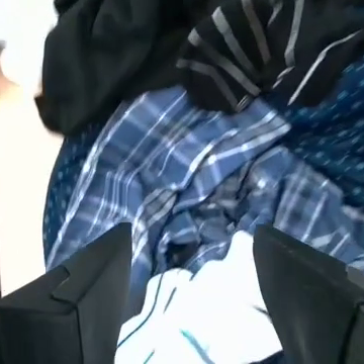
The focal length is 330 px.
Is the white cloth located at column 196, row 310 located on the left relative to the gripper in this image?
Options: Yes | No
No
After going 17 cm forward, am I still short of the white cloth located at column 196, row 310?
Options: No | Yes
No
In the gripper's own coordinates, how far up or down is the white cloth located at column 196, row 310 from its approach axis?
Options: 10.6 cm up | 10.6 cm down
10.6 cm down
